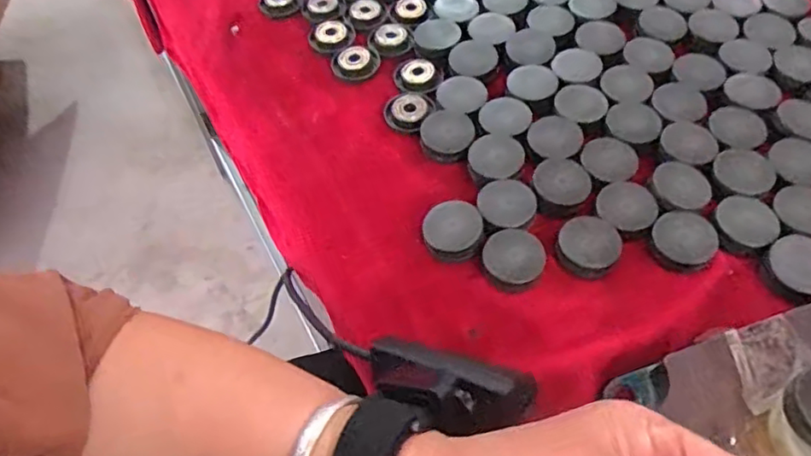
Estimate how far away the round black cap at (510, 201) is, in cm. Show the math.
Opposite edges: (476, 204), (537, 204)
True span ≈ 3.4 cm
Apparent span = 537 − 476 = 61 px
Focal length ≈ 610 px
Distance from the camera = focal length × true span ÷ apparent span = 610 × 3.4 ÷ 61 = 34.0 cm
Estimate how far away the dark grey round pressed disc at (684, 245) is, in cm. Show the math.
Opposite edges: (649, 241), (719, 241)
True span ≈ 3.7 cm
Apparent span = 719 − 649 = 70 px
Distance from the camera = focal length × true span ÷ apparent span = 610 × 3.7 ÷ 70 = 32.2 cm
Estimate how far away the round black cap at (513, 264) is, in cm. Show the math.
Opposite edges: (480, 259), (546, 259)
True span ≈ 3.6 cm
Apparent span = 546 − 480 = 66 px
Distance from the camera = focal length × true span ÷ apparent span = 610 × 3.6 ÷ 66 = 33.3 cm
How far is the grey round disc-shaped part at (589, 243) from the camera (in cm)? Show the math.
Opposite edges: (555, 247), (623, 247)
True span ≈ 3.6 cm
Apparent span = 623 − 555 = 68 px
Distance from the camera = focal length × true span ÷ apparent span = 610 × 3.6 ÷ 68 = 32.3 cm
